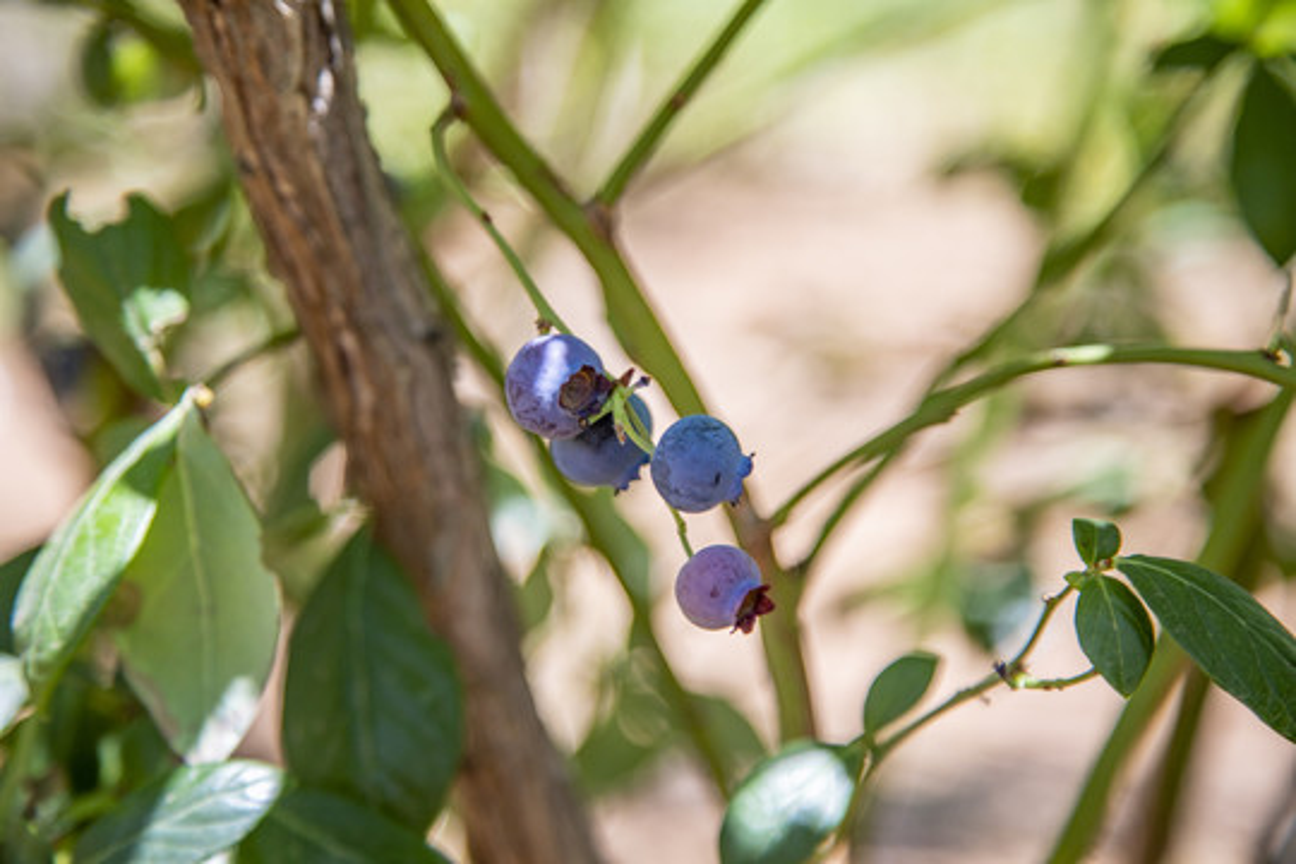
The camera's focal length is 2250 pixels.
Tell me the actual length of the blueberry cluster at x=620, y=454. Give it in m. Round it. It measures roughly 0.04 m.
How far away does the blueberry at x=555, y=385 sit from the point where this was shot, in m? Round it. That's 0.27 m.
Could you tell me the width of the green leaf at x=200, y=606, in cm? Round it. 2 cm wide.
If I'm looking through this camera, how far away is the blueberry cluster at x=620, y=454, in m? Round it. Maybe 0.29 m.
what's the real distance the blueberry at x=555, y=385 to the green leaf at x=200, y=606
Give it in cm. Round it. My estimate is 8 cm.
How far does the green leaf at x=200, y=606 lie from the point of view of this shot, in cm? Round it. It's 33 cm away.
